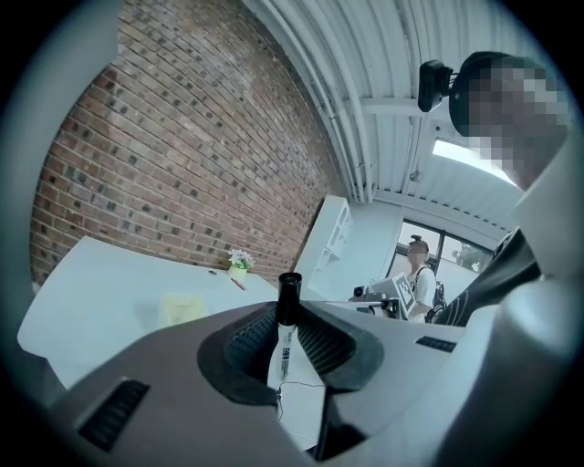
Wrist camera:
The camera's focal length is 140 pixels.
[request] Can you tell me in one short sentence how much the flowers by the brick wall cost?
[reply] I can't tell what the flowers cost from a photo.
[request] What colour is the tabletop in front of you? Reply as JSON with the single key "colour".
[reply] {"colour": "white"}
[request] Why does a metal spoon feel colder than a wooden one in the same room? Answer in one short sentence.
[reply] Metal conducts heat away from your hand faster than wood does.
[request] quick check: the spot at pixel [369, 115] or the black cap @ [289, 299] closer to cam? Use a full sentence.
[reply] In the depth comparison of the spot at pixel [369, 115] and the black cap @ [289, 299], the closer one is the black cap @ [289, 299].
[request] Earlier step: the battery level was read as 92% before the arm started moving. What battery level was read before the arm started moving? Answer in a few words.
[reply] It was 92%.
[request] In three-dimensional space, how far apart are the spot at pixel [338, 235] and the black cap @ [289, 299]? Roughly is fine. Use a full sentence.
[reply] From the spot at pixel [338, 235] to the black cap @ [289, 299] it is 6 ft.
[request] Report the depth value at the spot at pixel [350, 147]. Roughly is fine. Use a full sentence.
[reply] The spot at pixel [350, 147] is at a depth of 5 ft.
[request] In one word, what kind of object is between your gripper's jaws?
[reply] Marker
